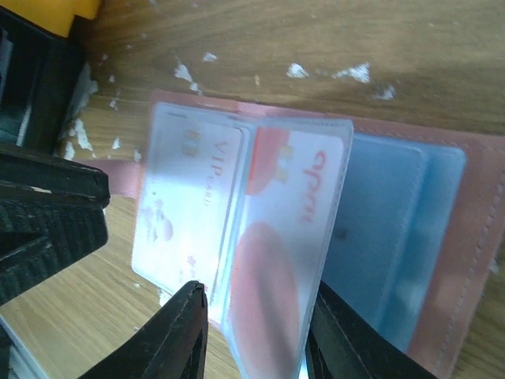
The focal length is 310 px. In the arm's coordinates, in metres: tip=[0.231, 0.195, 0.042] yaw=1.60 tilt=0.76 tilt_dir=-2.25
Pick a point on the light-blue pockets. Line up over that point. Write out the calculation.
Light-blue pockets: pixel (379, 229)
Spot straight below the gripper: (265, 292)
Offset right in the image ~ 0.030 m
Offset up in the image ~ 0.020 m
Image right, in the arm's axes = (cos(yaw), sin(yaw)) = (cos(1.60), sin(1.60)) = (-0.029, 1.000)
Image up, in the arm's axes = (-sin(yaw), cos(yaw)) = (-1.000, -0.029)
Move = offset right * image right + offset up * image up = 0.030 * (-0.029, 1.000) + 0.020 * (-1.000, -0.029) = (-0.021, 0.029) m
Target = tip + move = (0.231, 0.195) + (-0.021, 0.029) = (0.210, 0.224) m
Length of the move = sqrt((-0.021)**2 + 0.029**2) = 0.036 m
Lined up already (within 0.02 m)? 0.036 >= 0.02, so no
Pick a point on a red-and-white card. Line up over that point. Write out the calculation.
Red-and-white card: pixel (277, 238)
Spot straight below the gripper: (265, 292)
Offset right in the image ~ 0.004 m
Offset up in the image ~ 0.018 m
Image right, in the arm's axes = (cos(yaw), sin(yaw)) = (cos(1.60), sin(1.60)) = (-0.029, 1.000)
Image up, in the arm's axes = (-sin(yaw), cos(yaw)) = (-1.000, -0.029)
Move = offset right * image right + offset up * image up = 0.004 * (-0.029, 1.000) + 0.018 * (-1.000, -0.029) = (-0.018, 0.003) m
Target = tip + move = (0.231, 0.195) + (-0.018, 0.003) = (0.213, 0.198) m
Length of the move = sqrt((-0.018)**2 + 0.003**2) = 0.018 m
Lined up already (within 0.02 m)? 0.018 < 0.02, so yes
